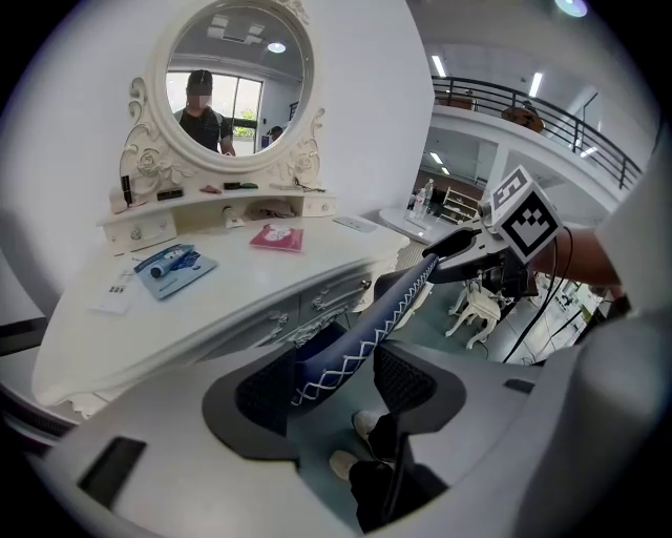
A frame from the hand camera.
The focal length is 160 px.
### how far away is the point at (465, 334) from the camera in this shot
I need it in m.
1.161 m

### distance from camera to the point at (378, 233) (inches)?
21.3 in

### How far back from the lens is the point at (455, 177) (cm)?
427.5 cm

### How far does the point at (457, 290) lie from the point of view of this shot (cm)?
177.0 cm

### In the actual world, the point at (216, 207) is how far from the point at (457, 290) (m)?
2.451 m

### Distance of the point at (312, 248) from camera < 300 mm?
No

